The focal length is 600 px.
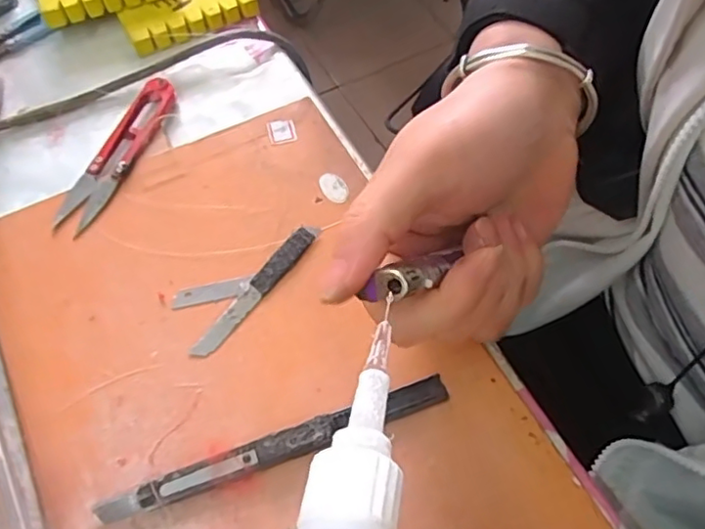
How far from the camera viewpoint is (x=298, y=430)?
9.46 inches

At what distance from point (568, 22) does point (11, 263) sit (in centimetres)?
27.3

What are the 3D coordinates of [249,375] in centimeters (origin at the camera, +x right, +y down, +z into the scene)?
(-4.5, 4.8, 26.2)

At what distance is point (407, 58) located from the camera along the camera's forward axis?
130.1cm

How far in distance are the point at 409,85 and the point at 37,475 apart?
1.179 metres

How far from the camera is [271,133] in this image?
12.89 inches

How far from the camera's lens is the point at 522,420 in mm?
247

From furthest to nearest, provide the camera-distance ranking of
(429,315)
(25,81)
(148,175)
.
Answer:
(25,81) > (148,175) > (429,315)

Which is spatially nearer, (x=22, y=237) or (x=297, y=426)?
(x=297, y=426)

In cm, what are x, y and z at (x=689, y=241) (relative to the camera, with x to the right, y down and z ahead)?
(13.1, -0.9, 22.9)

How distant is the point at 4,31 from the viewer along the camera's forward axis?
374mm

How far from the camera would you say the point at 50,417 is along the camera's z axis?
25.3 cm

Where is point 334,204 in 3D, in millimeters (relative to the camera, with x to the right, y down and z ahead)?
(-9, -30, 303)

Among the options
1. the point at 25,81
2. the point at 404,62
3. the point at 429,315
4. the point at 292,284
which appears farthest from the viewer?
the point at 404,62

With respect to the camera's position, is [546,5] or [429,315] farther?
[546,5]

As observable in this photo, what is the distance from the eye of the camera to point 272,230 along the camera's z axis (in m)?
0.298

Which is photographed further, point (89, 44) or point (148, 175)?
point (89, 44)

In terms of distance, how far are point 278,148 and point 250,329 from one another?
4.15 inches

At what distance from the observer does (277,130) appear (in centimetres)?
32.9

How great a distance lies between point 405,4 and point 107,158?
4.116ft

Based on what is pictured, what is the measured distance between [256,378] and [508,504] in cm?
11.5

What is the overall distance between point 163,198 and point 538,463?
0.217 metres

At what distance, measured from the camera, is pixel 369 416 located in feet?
0.475
